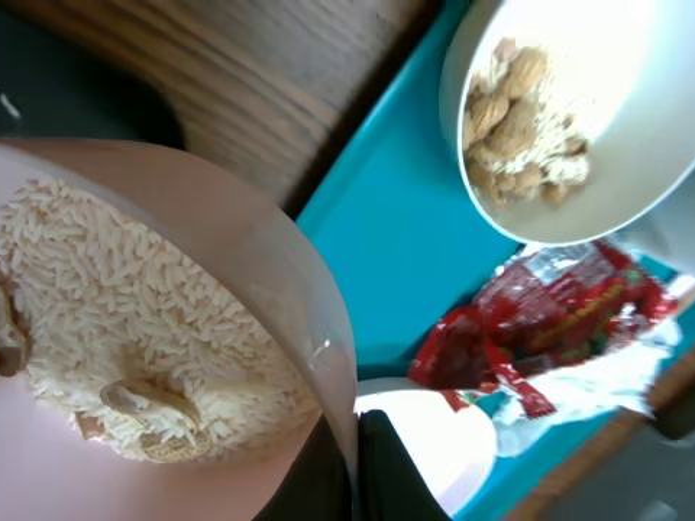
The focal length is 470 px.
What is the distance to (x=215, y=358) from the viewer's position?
0.396 feet

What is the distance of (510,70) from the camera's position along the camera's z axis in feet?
0.619

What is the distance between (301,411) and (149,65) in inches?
5.36

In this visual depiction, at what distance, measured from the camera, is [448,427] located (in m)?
0.322

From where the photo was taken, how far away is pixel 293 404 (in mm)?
123

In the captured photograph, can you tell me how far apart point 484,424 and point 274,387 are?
22.9 cm

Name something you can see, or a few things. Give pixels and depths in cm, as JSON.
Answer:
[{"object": "rice bowl", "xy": [107, 313], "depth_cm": 11.7}]

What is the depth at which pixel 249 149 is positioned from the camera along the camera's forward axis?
19.8 cm

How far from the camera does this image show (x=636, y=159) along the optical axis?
20.8 cm

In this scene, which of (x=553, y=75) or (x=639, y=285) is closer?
(x=553, y=75)

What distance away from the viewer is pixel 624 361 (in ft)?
0.917

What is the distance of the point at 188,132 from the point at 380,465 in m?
0.161

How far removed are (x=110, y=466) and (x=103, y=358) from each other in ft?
0.112

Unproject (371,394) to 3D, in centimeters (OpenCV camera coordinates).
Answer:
(1.4, 7.6, 26.7)

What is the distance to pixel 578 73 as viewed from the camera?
0.651 feet

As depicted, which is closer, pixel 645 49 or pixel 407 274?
pixel 645 49

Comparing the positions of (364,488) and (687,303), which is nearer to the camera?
(364,488)

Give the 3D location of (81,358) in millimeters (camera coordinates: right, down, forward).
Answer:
(-69, 26, 123)
